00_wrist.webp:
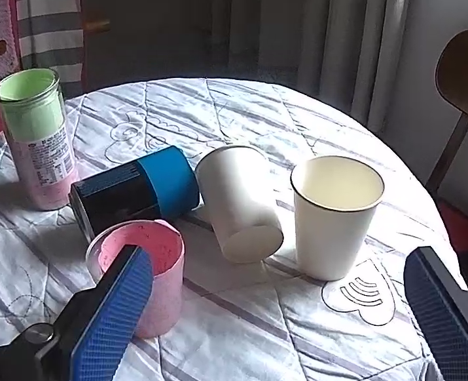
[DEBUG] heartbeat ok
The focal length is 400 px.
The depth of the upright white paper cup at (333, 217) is 0.270 meters.
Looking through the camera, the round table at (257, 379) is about 0.256 meters away.
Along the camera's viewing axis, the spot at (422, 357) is 0.268 meters out.
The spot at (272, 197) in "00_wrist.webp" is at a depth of 0.334 meters.
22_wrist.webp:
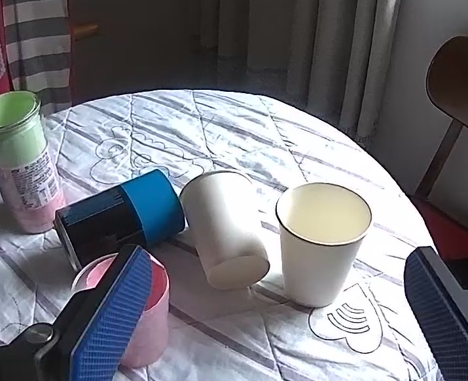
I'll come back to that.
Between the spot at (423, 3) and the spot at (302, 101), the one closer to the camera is the spot at (423, 3).
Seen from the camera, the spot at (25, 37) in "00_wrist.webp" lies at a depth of 0.967 meters.
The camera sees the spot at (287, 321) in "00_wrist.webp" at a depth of 0.295 meters.
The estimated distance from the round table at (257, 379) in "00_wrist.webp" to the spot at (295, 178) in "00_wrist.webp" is 0.150 meters.
